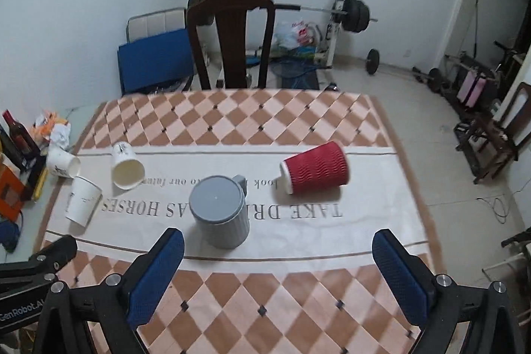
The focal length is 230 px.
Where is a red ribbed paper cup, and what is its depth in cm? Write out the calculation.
Position in the image: (315, 168)
Opposite edges: (283, 179), (347, 160)
Size in pixels = sqrt((347 - 283)^2 + (179 - 160)^2) = 67 px
Actual size: about 11.5 cm
Distance from the camera = focal length * actual size / size in pixels = 230 * 11.5 / 67 = 39.5 cm
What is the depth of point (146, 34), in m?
1.054
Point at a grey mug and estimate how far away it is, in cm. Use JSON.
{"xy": [220, 211], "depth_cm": 29.2}
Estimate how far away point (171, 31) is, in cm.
103.8
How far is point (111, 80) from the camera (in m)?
0.981
